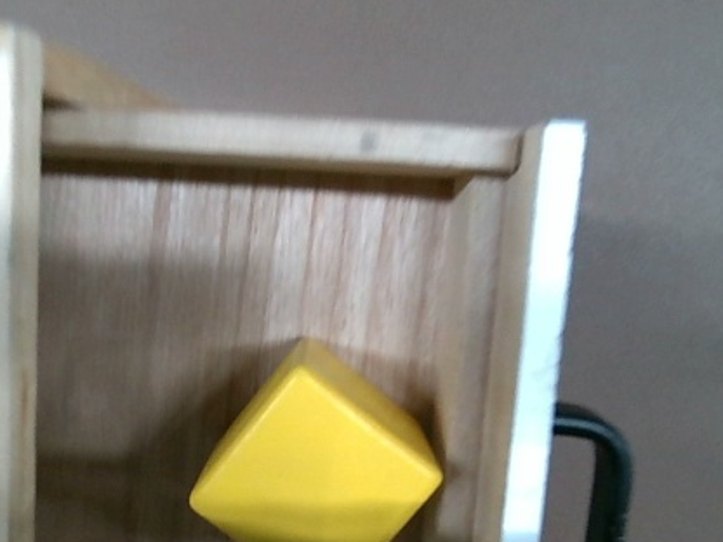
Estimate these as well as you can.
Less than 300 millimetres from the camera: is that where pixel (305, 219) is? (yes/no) Yes
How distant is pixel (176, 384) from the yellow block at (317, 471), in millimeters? 69
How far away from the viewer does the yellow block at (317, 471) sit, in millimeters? 165
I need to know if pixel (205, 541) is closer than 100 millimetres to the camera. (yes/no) No
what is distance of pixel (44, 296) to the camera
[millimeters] 207
